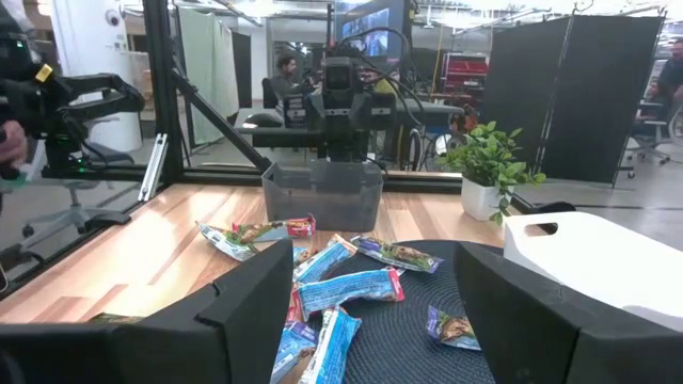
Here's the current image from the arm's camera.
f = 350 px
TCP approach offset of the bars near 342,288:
22 cm.
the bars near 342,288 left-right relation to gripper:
Left.
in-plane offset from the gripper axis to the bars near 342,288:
Left 1 cm, down 17 cm.
